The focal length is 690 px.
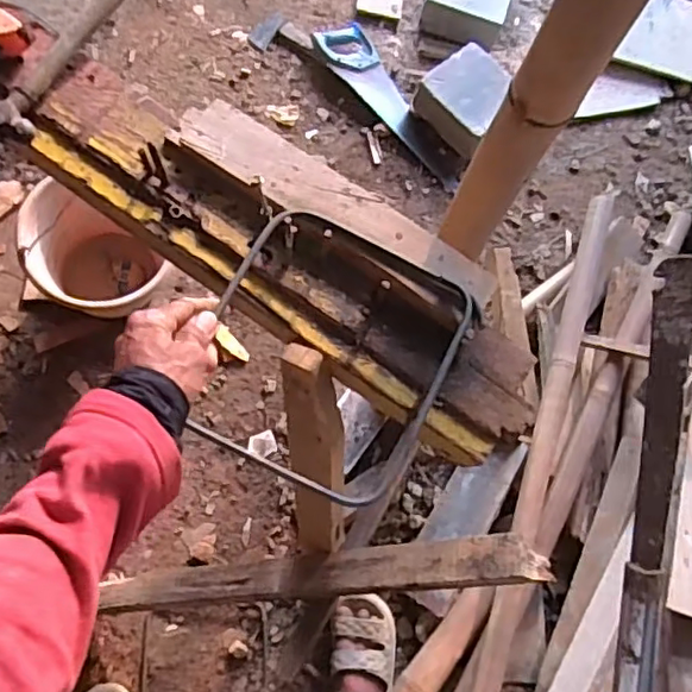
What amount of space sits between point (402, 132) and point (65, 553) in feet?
5.060

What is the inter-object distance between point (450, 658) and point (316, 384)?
840 mm

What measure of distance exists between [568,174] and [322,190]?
131.2 cm

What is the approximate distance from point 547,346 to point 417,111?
0.696 metres

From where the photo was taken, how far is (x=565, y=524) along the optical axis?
1.326m

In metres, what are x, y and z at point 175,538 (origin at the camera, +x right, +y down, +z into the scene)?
(-0.333, 0.375, 1.352)

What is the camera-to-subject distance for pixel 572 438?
138.9cm

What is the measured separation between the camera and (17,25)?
0.663 m

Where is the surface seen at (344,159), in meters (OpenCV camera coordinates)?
(-0.004, -0.460, 1.713)

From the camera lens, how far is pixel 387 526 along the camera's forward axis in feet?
4.573

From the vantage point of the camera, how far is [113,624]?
4.190 feet

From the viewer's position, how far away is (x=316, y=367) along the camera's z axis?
610 mm

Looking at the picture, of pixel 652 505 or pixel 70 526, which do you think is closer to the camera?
pixel 70 526

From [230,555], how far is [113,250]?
0.683m

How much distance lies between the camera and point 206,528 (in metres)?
1.368

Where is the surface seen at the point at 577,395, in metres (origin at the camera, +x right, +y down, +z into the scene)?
(0.481, 0.103, 1.440)

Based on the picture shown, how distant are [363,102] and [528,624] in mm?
1284

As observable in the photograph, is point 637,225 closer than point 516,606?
No

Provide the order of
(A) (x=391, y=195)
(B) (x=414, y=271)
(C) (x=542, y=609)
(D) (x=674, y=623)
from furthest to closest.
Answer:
1. (A) (x=391, y=195)
2. (C) (x=542, y=609)
3. (D) (x=674, y=623)
4. (B) (x=414, y=271)

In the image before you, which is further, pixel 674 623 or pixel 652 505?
pixel 674 623

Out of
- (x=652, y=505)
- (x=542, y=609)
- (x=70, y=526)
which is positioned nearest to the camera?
(x=70, y=526)

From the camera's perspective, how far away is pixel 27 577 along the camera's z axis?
1.182ft

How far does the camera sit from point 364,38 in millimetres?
1815
